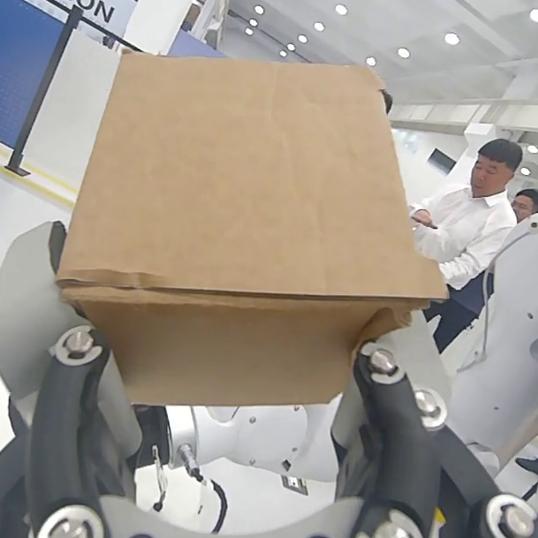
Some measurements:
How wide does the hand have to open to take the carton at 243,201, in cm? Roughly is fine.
8 cm
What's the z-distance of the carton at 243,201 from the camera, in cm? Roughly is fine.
10 cm
